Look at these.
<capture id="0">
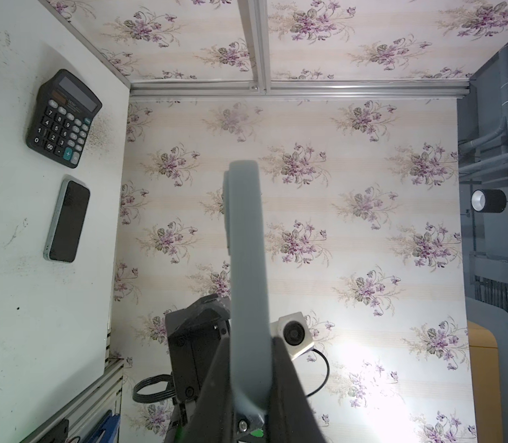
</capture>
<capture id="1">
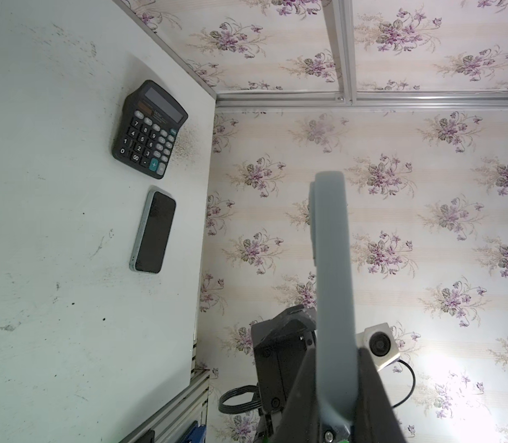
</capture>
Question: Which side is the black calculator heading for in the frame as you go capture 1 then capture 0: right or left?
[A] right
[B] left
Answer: [B] left

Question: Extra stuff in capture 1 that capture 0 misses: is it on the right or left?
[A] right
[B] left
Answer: [B] left

